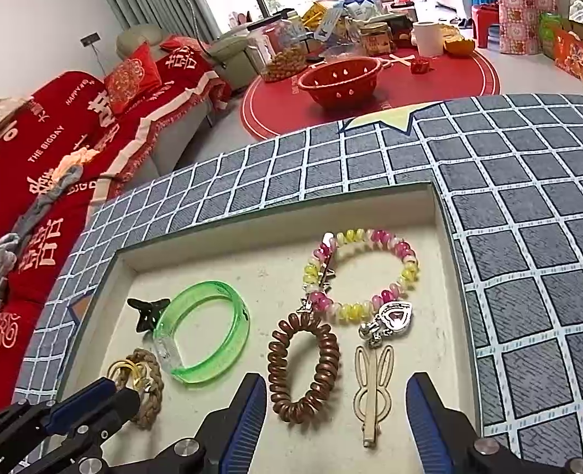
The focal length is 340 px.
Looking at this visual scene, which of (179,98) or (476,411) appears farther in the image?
(179,98)

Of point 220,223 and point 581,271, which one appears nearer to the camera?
point 581,271

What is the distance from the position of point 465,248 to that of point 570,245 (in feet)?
0.254

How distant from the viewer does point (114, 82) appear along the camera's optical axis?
1.837 metres

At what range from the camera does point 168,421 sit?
0.191m

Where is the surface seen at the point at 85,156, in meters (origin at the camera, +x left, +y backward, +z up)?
(0.904, -1.269, 0.388)

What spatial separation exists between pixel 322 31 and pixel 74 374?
120.9 centimetres

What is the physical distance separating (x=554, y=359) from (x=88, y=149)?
6.402 ft

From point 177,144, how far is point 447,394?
5.817 ft

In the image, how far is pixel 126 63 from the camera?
5.870ft

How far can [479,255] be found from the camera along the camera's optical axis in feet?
0.637

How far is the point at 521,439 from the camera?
0.112m

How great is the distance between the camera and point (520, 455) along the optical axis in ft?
0.353

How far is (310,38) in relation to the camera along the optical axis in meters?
1.060

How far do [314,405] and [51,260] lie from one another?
1017mm

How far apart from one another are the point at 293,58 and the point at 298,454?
107.7 centimetres

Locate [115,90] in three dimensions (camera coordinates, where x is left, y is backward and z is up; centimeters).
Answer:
(115.1, -185.4, 98.3)

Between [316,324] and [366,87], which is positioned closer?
[316,324]

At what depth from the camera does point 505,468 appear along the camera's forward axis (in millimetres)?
53

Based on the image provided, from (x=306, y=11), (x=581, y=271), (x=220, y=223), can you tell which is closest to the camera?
(x=581, y=271)

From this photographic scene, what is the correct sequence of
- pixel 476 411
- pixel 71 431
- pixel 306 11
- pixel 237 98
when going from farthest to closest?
pixel 237 98 > pixel 306 11 > pixel 71 431 > pixel 476 411

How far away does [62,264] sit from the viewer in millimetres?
854

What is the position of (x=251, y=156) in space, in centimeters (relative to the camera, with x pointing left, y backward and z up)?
(5.0, -40.8, 9.9)
